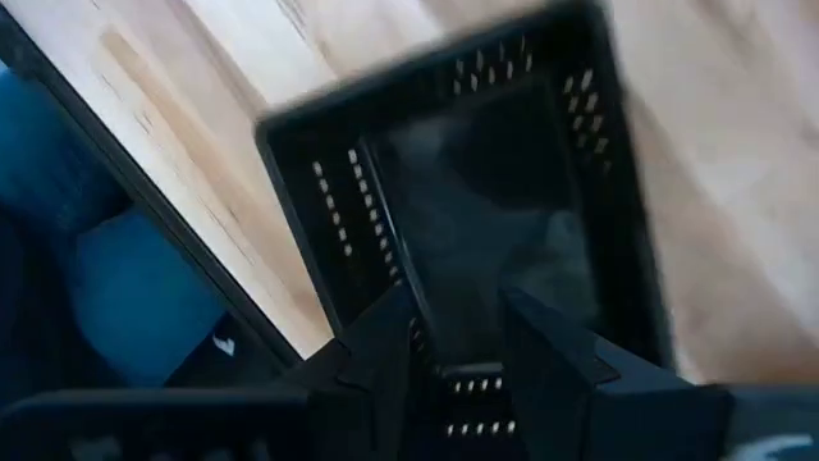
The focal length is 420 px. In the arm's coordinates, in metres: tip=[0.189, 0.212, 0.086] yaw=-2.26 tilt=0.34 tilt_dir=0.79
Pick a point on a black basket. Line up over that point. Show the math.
Black basket: at (462, 155)
Spot straight below the gripper: (504, 210)
Offset right in the image ≈ -0.021 m
Offset up in the image ≈ 0.024 m
Image right, in the arm's axes = (cos(yaw), sin(yaw)) = (cos(-2.26), sin(-2.26)) = (-0.636, -0.772)
Image up, in the arm's axes = (-sin(yaw), cos(yaw)) = (0.772, -0.636)
Move = offset right * image right + offset up * image up = -0.021 * (-0.636, -0.772) + 0.024 * (0.772, -0.636) = (0.032, 0.001) m
New position = tip + move = (0.189, 0.212) + (0.032, 0.001) = (0.221, 0.213) m
Length of the move = sqrt(0.032^2 + 0.001^2) = 0.032 m
Already lined up (within 0.02 m)? 0.032 >= 0.02, so no
